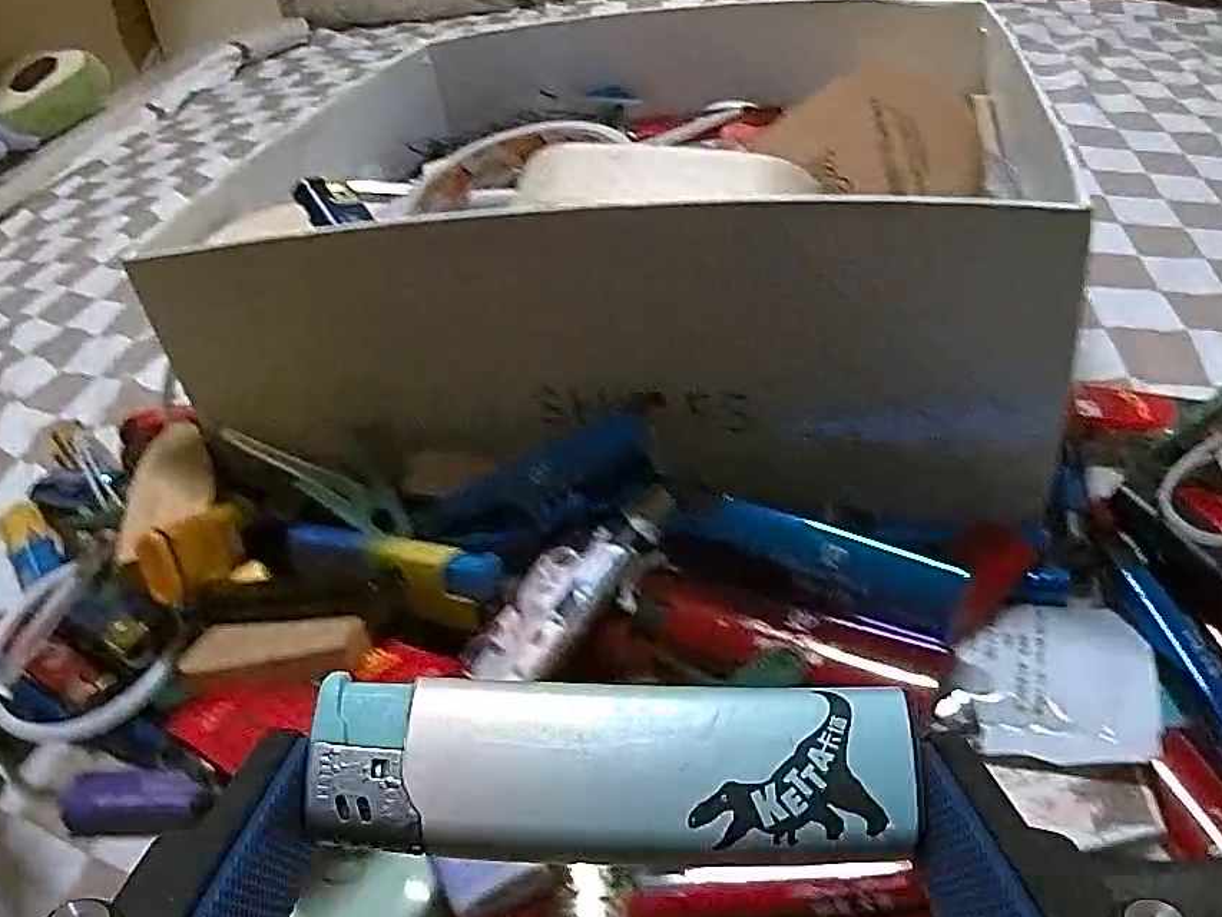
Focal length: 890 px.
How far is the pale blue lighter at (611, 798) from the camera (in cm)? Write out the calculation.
Real size ~ 2.2 cm
Endpoints: (610, 863), (614, 687)
Size in pixels = sqrt((614 - 610)**2 + (863 - 687)**2) = 176 px
Distance = focal length * real size / size in pixels = 890 * 2.2 / 176 = 11.1 cm
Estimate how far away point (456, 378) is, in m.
0.27
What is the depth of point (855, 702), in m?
0.11
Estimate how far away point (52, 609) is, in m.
0.26
